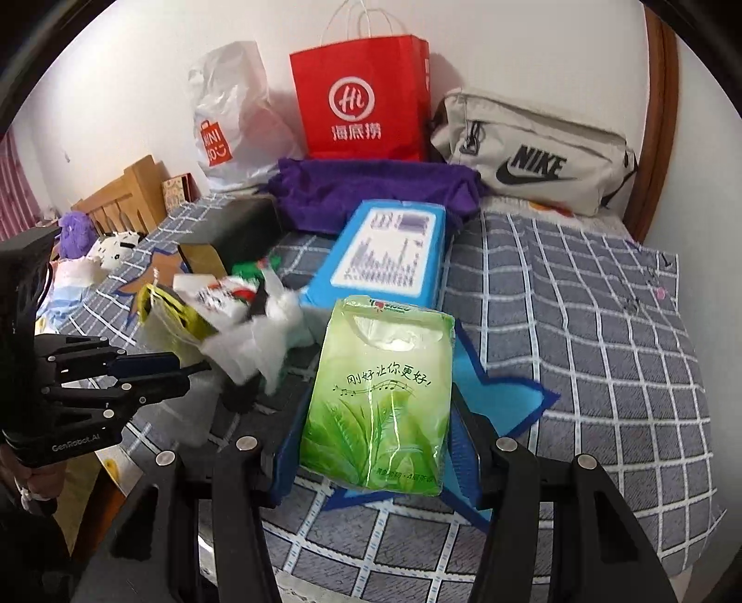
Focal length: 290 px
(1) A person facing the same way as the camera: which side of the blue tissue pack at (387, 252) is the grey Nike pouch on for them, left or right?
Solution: right
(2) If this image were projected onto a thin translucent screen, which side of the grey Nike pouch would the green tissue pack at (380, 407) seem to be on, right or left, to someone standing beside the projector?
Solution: left
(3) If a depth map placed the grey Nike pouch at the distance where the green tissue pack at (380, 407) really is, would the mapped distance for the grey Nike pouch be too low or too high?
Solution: too low
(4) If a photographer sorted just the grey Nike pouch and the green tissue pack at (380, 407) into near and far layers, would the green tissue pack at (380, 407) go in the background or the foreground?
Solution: the foreground
